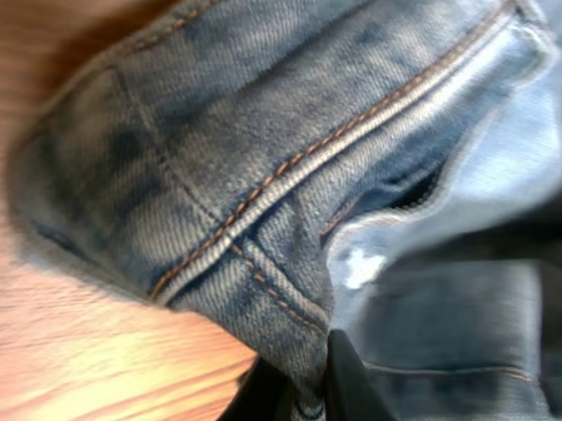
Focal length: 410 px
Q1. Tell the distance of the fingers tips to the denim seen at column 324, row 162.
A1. around 43 millimeters

